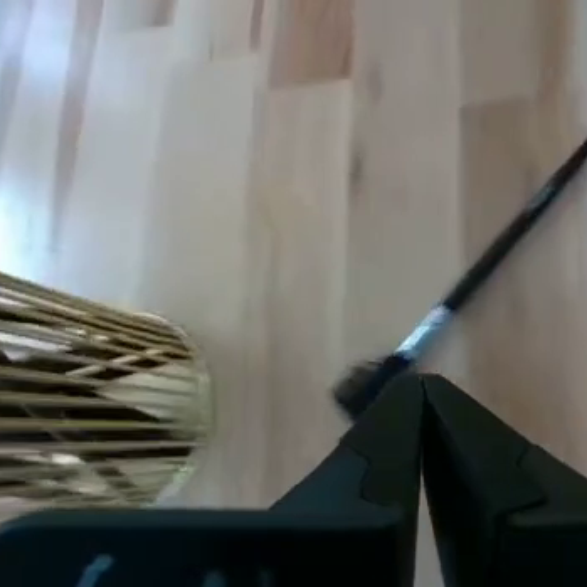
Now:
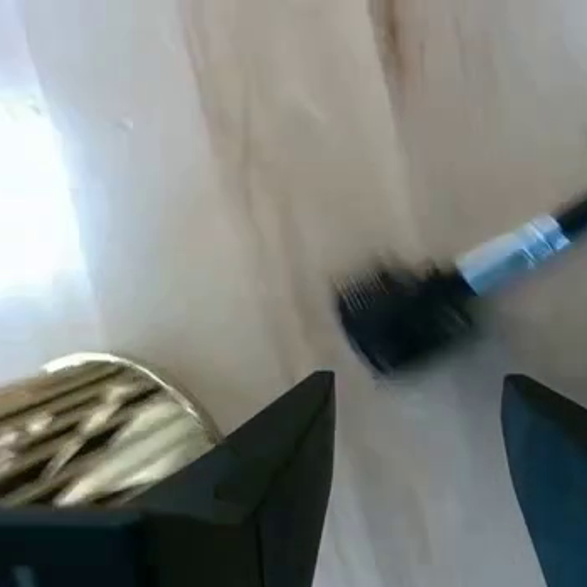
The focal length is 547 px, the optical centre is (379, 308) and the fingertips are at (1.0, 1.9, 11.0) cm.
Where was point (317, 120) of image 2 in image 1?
[309, 210]
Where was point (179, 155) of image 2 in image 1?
[230, 214]
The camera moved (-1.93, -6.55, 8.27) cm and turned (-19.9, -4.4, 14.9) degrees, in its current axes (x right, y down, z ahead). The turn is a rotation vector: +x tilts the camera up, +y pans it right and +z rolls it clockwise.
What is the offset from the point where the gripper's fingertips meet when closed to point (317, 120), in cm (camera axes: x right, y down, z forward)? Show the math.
Same point in image 1: (309, 210)
Lens distortion: small
Without the rotation = (309, 210) rotated by (19.9, 4.4, -14.9) degrees = (293, 16)
Shift in y = 16 - 120 = -104 px
Pixels from centre = 16 - 308 = -292 px
Depth = (focal length * move down - pixels from centre * move ahead) / shift = (547 * (-6.55) - (-292) * 8.27) / (-104) = (-3582.85 - (-2414.84)) / (-104) = -1168.01 / (-104) = 11.2 cm
Right of the camera = (x - centre x) * depth / focal length = (317 - 379) * 11.2 / 547 = -1.3 cm
Down from the camera = (y - centre y) * depth / focal length = (120 - 308) * 11.2 / 547 = -3.8 cm
From the fingertips = (right, down, depth) - fingertips = (-1.3, -3.8, 11.2) - (1.0, 1.9, 11.0) = (-2.3, -5.7, 0.2) cm
Between the fingers? no
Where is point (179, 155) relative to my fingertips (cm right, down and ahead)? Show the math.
Same point in image 1: (230, 214)
Lens distortion: small
Without the rotation = (230, 214) rotated by (19.9, 4.4, -14.9) degrees = (213, 47)
Shift in y = 47 - 155 = -108 px
Pixels from centre = 47 - 308 = -261 px
Depth = (focal length * move down - pixels from centre * move ahead) / shift = (547 * (-6.55) - (-261) * 8.27) / (-108) = (-3582.85 - (-2158.47)) / (-108) = -1424.38 / (-108) = 13.2 cm
Right of the camera = (x - centre x) * depth / focal length = (179 - 379) * 13.2 / 547 = -4.8 cm
Down from the camera = (y - centre y) * depth / focal length = (155 - 308) * 13.2 / 547 = -3.7 cm
From the fingertips = (right, down, depth) - fingertips = (-4.8, -3.7, 13.2) - (1.0, 1.9, 11.0) = (-5.8, -5.6, 2.2) cm
Between the fingers? no
